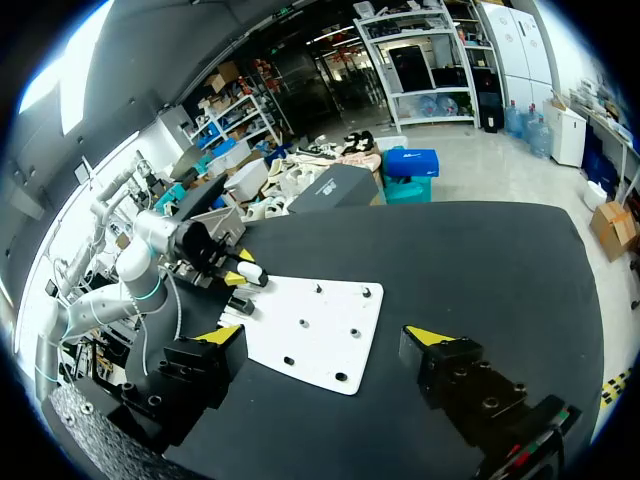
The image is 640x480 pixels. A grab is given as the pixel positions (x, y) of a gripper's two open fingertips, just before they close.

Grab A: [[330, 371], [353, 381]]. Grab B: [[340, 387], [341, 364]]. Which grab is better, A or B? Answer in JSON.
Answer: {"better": "B", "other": "slips"}

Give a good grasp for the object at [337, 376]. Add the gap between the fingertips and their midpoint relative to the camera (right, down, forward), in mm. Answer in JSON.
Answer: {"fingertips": [[340, 388], [343, 364]], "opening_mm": 32, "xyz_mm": [21, 152, 223]}

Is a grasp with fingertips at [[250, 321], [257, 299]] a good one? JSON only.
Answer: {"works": true}

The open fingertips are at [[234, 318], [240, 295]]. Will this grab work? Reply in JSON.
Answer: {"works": false, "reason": "blocked"}

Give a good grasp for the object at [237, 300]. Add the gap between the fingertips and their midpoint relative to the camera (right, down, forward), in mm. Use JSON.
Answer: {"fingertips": [[229, 310], [262, 309]], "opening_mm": 87, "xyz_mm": [-144, 107, 354]}

